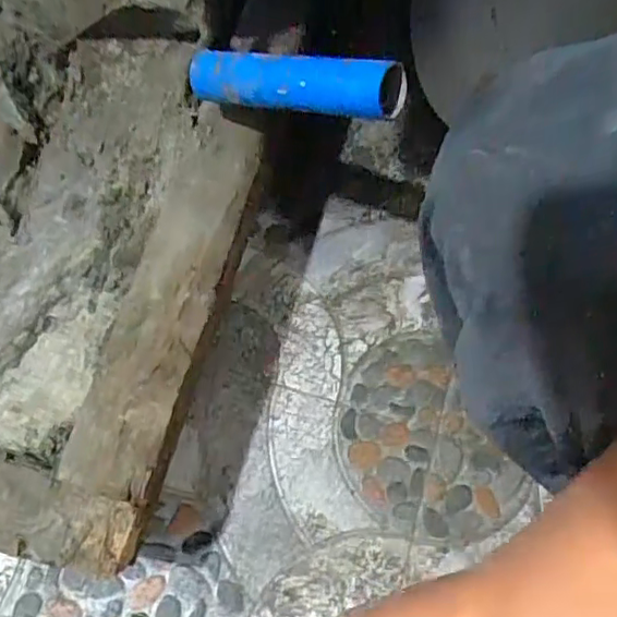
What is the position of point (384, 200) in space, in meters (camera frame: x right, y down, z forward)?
(0.071, -0.101, 0.606)

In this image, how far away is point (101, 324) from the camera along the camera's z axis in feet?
1.500

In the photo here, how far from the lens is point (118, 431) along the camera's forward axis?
15.99 inches

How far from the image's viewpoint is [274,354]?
56.7 centimetres

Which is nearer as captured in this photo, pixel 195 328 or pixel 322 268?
pixel 195 328

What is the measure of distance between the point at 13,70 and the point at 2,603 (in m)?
0.425

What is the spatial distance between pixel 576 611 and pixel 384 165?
0.427 meters

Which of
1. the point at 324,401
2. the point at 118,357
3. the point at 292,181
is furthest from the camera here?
the point at 292,181

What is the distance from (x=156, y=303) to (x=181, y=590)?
235 millimetres

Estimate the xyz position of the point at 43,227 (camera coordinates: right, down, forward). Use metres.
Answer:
(-0.183, -0.056, 0.446)

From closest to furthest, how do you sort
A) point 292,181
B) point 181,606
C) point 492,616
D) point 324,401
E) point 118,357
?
point 492,616
point 118,357
point 181,606
point 324,401
point 292,181

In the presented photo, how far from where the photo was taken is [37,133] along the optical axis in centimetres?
52.1

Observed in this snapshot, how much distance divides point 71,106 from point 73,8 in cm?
11.5

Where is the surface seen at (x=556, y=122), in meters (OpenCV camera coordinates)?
(0.081, -0.061, 0.212)

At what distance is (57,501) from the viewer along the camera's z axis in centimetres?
39.8

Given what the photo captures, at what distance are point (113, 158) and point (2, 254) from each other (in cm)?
10.1

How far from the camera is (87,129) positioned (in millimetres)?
471

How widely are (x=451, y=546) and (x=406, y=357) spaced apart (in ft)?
0.524

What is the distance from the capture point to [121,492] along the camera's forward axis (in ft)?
1.322

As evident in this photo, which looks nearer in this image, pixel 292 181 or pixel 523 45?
pixel 523 45

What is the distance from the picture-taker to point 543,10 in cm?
48.8

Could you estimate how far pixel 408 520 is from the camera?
0.534m
